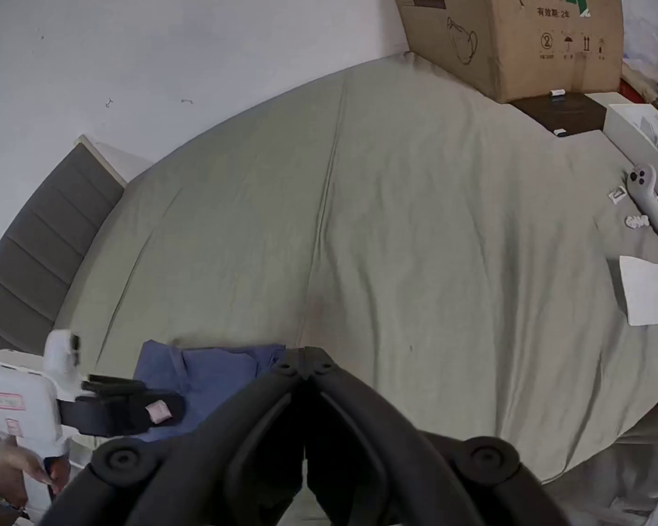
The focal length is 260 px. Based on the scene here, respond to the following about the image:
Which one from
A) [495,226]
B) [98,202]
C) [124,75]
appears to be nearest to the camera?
[495,226]

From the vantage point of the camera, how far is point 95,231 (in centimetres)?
84.5

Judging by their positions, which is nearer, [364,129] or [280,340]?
[280,340]

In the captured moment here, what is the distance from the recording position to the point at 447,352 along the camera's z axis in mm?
240

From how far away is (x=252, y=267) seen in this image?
39.0cm

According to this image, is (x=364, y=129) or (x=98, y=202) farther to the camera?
(x=98, y=202)

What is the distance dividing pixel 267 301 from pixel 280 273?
44mm

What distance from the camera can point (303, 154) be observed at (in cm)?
52.8

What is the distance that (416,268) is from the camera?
0.992 ft

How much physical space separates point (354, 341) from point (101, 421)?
10.33 inches

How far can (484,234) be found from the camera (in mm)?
294

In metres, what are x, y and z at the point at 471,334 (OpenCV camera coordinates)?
(0.146, 0.074, 0.240)

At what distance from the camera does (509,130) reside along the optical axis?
37.7cm

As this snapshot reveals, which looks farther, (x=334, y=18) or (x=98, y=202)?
(x=98, y=202)

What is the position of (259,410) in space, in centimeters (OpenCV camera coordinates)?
(-1.8, 4.1, 6.5)

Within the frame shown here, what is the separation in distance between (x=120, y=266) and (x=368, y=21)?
1.17 m

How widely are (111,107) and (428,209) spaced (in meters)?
1.33

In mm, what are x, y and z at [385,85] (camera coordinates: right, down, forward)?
(171, -491, 621)

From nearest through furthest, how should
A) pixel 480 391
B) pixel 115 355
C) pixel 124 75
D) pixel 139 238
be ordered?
1. pixel 480 391
2. pixel 115 355
3. pixel 139 238
4. pixel 124 75

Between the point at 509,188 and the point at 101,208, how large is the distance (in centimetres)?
144.1

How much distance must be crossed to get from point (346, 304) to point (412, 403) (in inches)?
5.23

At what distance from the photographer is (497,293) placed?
9.91 inches

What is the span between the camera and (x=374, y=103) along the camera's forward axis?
0.57 m
